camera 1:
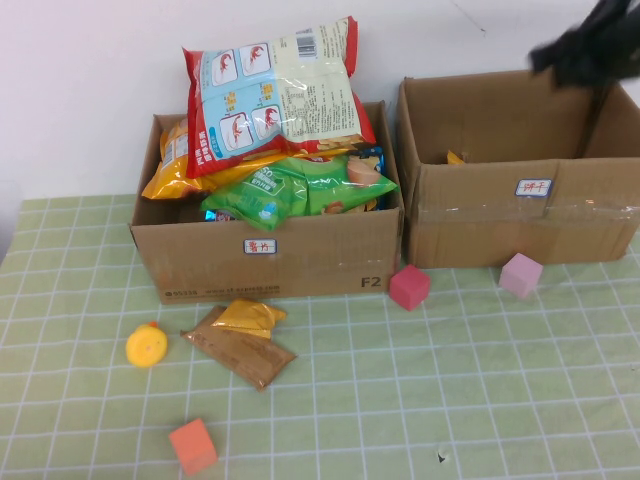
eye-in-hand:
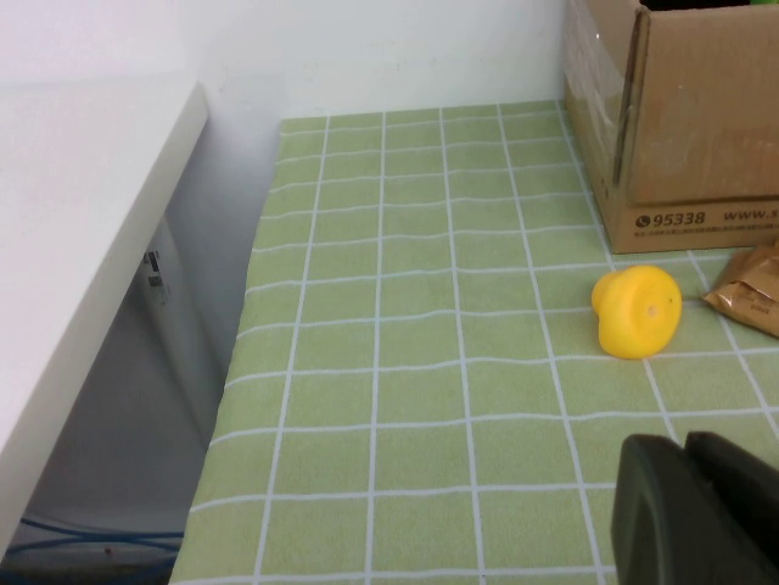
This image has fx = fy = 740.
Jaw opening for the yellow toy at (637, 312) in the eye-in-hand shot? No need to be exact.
Approximately 2 in.

